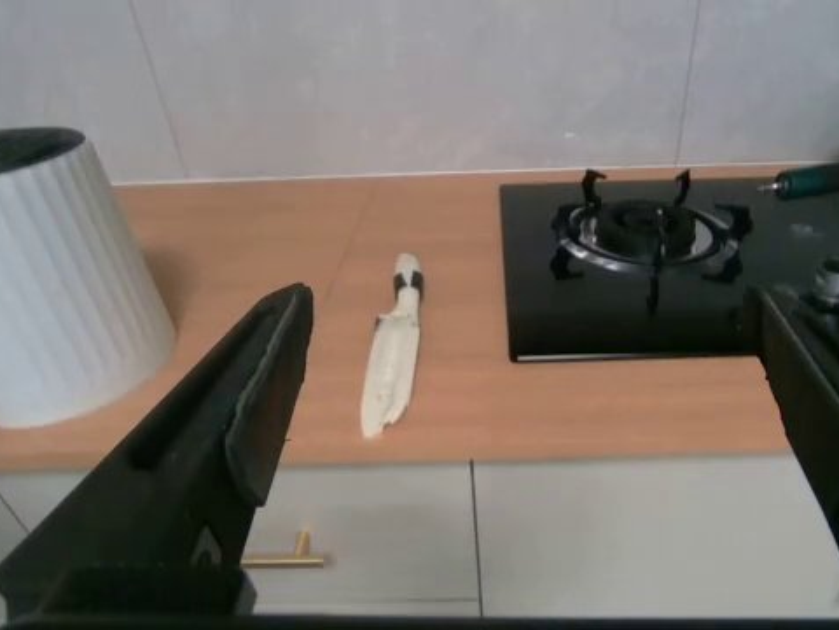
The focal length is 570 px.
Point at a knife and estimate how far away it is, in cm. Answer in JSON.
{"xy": [394, 342], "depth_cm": 50.3}
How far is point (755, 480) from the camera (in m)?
0.491
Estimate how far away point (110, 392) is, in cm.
46.9
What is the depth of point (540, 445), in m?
0.428
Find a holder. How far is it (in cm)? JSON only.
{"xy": [39, 272], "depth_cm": 40.5}
